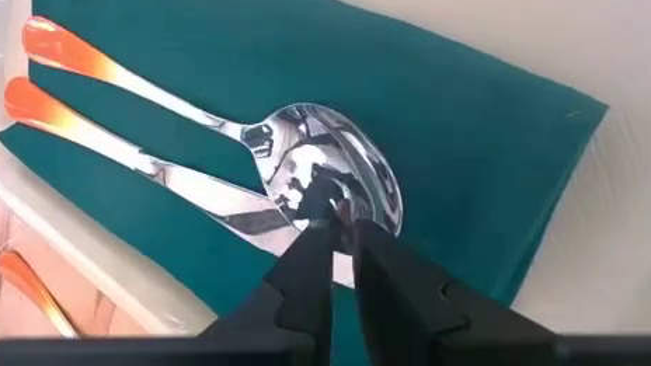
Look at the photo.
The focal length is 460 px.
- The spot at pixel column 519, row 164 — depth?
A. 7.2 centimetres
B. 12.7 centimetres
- B
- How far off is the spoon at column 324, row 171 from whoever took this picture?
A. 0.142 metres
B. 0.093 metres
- A
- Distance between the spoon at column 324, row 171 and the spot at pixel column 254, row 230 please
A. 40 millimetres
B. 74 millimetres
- A
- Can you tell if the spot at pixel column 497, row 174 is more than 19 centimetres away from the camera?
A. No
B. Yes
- A
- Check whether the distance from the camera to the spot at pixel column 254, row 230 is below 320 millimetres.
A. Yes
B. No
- A
